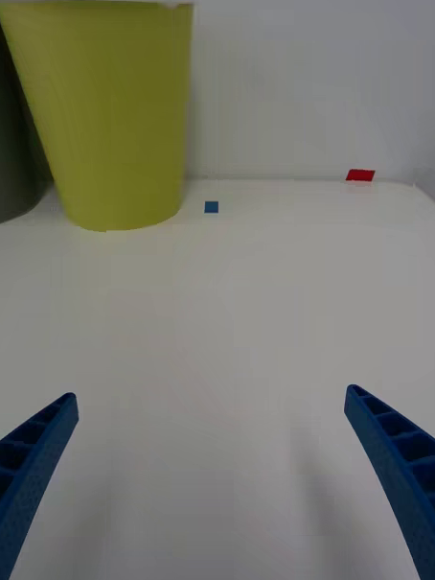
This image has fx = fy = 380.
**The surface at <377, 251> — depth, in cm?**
about 44 centimetres

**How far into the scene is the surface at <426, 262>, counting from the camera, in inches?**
about 17 inches

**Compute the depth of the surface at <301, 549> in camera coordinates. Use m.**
about 0.19 metres

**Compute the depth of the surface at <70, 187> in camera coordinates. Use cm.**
about 43 centimetres

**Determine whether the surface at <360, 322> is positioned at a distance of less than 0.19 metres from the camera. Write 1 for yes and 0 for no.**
0

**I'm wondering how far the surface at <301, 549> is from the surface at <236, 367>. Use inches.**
about 5 inches

